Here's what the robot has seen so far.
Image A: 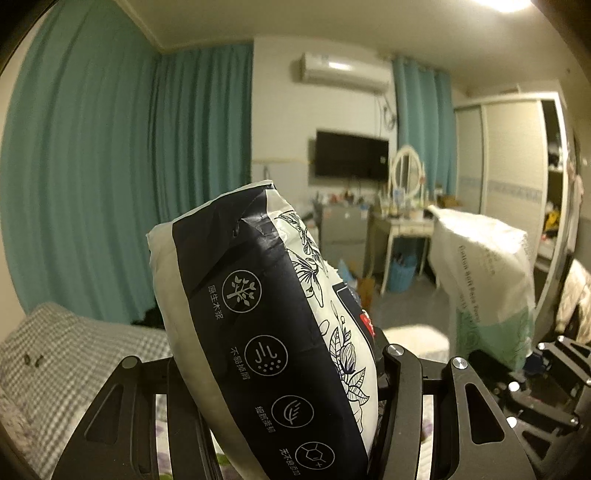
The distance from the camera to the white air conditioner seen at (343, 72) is 1.56 m.
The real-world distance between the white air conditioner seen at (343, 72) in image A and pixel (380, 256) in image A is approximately 1.76 m.
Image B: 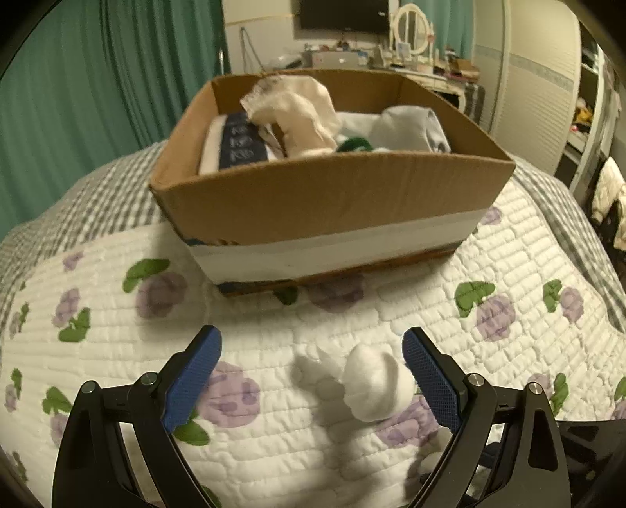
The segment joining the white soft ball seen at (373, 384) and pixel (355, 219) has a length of 0.08 m.
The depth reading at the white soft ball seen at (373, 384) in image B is 0.10 m.
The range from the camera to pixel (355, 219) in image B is 0.12 m.
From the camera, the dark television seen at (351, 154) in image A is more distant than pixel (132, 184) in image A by 0.53 m.
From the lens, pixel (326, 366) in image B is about 0.15 m away.
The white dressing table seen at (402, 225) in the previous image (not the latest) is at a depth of 1.79 m.
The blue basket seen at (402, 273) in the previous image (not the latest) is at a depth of 1.91 m.
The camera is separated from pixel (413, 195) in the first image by 2.07 m.
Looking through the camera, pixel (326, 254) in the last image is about 0.14 m away.
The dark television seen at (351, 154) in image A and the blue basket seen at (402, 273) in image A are 1.18 m apart.
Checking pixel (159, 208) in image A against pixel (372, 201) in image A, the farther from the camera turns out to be pixel (372, 201) in image A.
